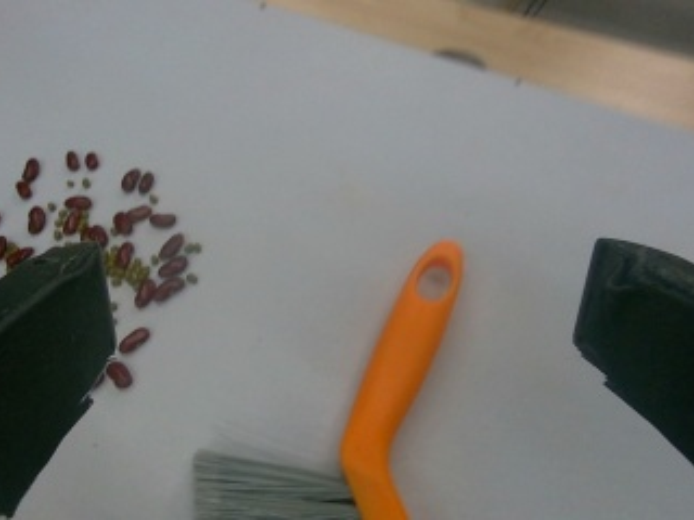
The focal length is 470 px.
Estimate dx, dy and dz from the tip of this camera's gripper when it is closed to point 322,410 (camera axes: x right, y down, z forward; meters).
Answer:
(-0.011, 0.058, 0.090)

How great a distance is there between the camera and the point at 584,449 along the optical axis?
0.643 feet

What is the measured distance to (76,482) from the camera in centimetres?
18.5

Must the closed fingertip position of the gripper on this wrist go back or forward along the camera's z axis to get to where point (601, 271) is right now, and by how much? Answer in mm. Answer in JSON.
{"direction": "back", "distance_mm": 31}

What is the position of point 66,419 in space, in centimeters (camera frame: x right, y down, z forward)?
(-4.3, 2.4, 6.8)

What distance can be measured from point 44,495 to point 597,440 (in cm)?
22.6

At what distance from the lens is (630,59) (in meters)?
0.35

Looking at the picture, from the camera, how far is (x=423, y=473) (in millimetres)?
190

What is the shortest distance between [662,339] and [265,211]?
0.21 metres

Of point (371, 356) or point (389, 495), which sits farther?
point (371, 356)

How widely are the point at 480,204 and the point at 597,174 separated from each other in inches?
2.76

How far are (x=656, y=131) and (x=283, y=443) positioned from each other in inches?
10.77

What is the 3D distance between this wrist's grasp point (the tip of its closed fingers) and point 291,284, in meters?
0.12

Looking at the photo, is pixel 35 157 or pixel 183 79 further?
pixel 183 79

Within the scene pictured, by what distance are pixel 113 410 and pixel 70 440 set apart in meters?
0.02

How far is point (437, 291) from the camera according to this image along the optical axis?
0.23 m

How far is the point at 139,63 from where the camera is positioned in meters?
0.33

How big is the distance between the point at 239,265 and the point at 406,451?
0.390 feet

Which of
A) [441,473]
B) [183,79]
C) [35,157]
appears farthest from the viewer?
[183,79]

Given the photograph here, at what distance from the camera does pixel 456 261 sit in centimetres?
23.6

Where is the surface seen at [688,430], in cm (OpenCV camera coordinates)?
(4.9, 2.5, 7.2)

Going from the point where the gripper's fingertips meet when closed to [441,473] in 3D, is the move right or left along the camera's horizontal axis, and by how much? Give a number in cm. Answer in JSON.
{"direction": "right", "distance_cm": 3.7}

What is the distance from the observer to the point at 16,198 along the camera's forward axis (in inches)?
10.40

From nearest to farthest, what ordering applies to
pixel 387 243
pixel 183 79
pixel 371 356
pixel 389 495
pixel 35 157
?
1. pixel 389 495
2. pixel 371 356
3. pixel 387 243
4. pixel 35 157
5. pixel 183 79

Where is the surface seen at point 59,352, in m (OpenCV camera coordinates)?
(-0.043, 0.014, 0.067)

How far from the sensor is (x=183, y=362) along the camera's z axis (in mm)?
212
